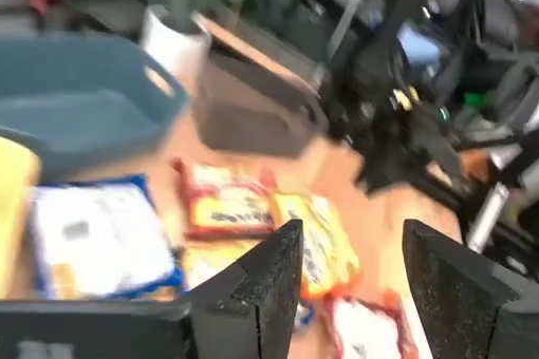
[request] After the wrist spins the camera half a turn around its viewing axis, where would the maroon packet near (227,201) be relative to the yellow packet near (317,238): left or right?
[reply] right
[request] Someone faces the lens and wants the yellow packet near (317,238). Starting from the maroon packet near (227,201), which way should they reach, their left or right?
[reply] left
